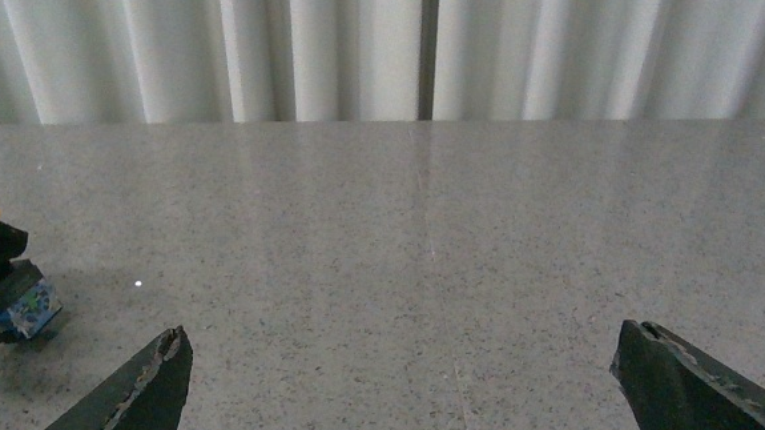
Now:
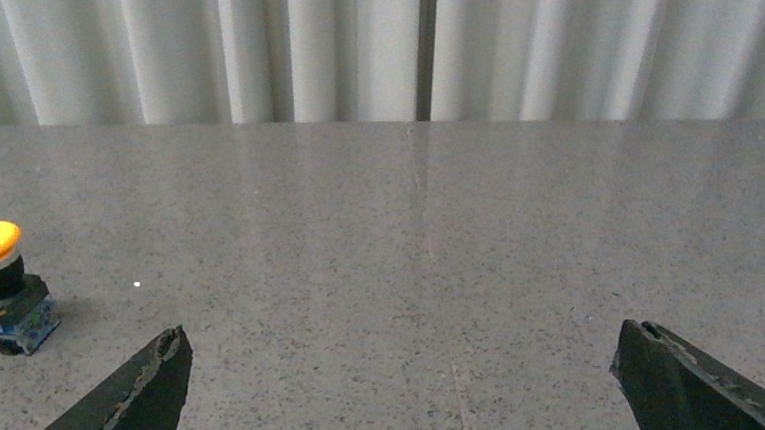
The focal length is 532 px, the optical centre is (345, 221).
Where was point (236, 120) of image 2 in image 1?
[237, 119]
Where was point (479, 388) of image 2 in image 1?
[482, 388]
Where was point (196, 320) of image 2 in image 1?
[197, 319]
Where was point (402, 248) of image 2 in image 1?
[404, 248]
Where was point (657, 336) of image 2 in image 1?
on the gripper
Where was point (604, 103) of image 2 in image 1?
[607, 102]
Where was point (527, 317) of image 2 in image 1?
[530, 318]
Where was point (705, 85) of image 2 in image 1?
[708, 85]
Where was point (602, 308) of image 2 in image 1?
[605, 308]
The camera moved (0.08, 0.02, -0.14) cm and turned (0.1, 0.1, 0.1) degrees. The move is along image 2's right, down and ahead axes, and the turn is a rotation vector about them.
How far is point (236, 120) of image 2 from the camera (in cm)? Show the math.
Same point in image 1: (237, 119)
Lens distortion: small
Corrected for the turn = (237, 119) rotated by (-0.1, -0.1, -0.1) degrees = (236, 120)
Parallax in x = 236 - 236 = 0 px, too small to triangulate
Depth by eye ≈ 70.9 cm
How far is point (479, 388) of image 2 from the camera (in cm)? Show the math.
Same point in image 1: (482, 388)
Lens distortion: small
Corrected for the turn = (482, 388) rotated by (-0.1, -0.1, -0.1) degrees = (481, 389)
Parallax in x = 481 - 479 = 2 px, too small to triangulate
Depth by eye ≈ 30.1 cm
